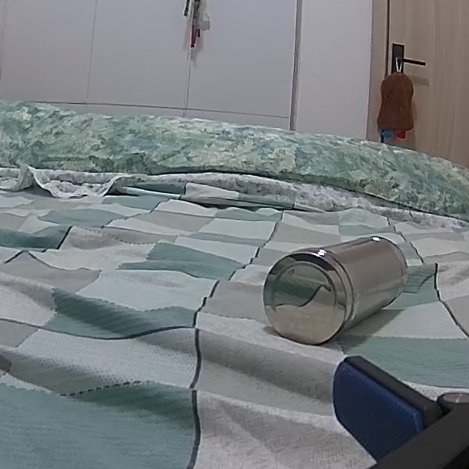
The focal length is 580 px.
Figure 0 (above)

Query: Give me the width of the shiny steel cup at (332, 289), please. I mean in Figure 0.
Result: 56 millimetres.
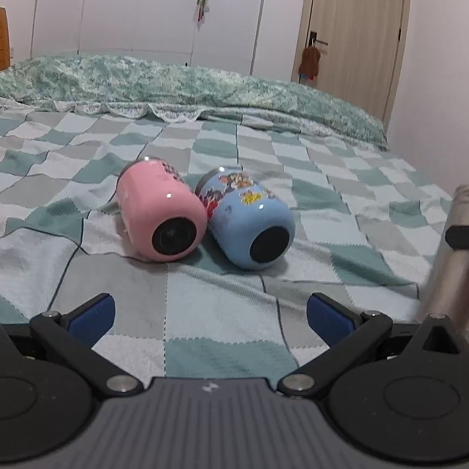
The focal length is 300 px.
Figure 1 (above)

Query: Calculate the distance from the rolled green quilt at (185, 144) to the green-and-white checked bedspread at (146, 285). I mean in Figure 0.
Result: 733 millimetres.
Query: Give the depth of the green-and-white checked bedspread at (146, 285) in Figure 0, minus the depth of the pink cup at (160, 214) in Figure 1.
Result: 195 millimetres.
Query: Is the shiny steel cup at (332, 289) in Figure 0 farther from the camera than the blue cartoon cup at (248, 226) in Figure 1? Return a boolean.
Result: True
